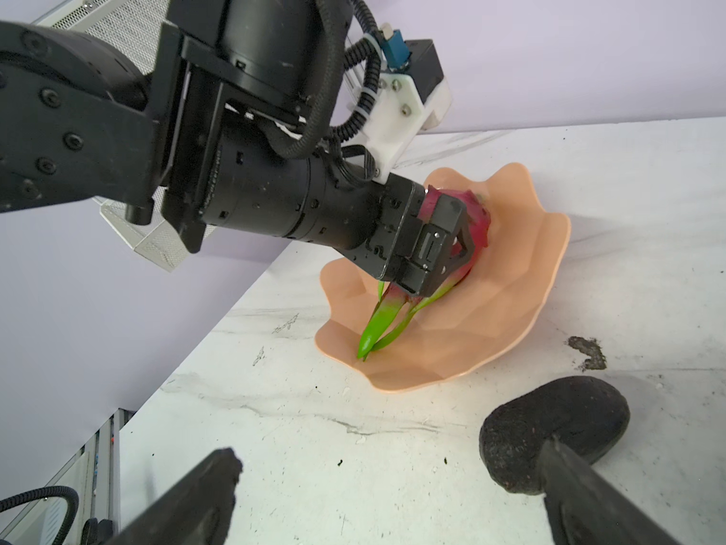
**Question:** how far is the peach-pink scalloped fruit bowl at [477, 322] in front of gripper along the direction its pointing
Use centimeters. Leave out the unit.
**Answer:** 19.5

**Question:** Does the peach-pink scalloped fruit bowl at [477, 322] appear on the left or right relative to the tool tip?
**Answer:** right

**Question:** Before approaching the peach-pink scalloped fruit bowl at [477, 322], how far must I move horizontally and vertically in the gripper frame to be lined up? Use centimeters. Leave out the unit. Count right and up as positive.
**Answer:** 8.6, -8.0

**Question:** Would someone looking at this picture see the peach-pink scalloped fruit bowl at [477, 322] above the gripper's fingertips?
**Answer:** yes

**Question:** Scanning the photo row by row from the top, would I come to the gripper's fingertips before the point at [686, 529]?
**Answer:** yes

